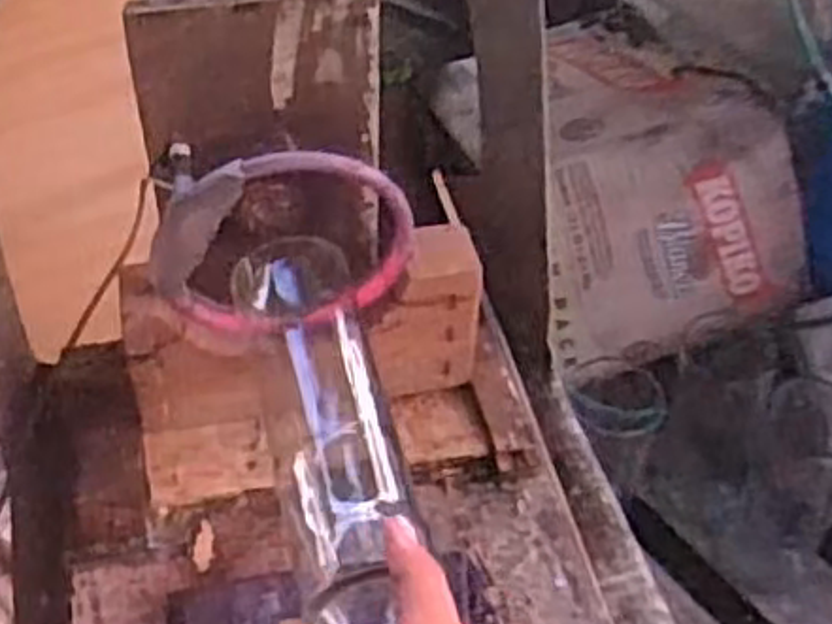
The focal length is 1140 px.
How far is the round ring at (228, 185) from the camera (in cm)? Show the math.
Edges: (152, 241), (413, 241)
True size ~ 14.6 cm
Size in pixels = 413 - 152 = 261 px
Depth = focal length * true size / size in pixels = 1140 * 14.6 / 261 = 63.8 cm
